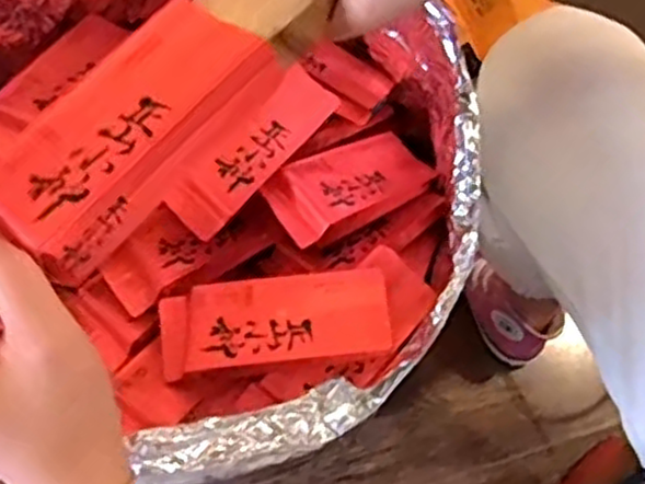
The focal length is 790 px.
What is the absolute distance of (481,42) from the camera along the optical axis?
94.9 centimetres

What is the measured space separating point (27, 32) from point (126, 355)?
236mm

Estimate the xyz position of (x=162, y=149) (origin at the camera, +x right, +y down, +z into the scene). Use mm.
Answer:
(-61, -36, 306)

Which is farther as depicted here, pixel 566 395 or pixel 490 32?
pixel 490 32

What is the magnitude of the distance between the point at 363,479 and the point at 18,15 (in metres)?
0.56

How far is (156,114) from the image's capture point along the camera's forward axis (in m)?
0.31

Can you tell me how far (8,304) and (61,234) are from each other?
0.03 m

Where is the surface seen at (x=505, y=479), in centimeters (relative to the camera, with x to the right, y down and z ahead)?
(19.3, 25.1, 82.7)

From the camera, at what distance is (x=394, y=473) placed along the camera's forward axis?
841 millimetres

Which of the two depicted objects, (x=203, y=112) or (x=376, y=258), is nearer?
(x=203, y=112)

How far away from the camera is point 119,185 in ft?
0.98

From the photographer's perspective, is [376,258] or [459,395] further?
[459,395]

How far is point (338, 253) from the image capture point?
532 millimetres

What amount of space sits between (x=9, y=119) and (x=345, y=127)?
229mm

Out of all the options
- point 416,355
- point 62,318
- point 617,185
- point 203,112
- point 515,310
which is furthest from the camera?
point 515,310

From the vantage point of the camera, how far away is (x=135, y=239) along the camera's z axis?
50.4 cm

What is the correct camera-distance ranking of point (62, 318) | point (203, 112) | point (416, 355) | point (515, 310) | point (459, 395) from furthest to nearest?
point (459, 395) → point (515, 310) → point (416, 355) → point (203, 112) → point (62, 318)

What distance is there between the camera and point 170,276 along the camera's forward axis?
494 millimetres

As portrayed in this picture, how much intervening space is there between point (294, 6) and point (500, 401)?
63.3 cm

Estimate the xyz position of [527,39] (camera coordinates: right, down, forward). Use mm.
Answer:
(122, -120, 465)

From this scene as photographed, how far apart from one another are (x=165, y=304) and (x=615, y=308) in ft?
0.91

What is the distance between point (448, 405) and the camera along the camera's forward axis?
86.2 centimetres

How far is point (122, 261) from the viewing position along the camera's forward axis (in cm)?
50.3
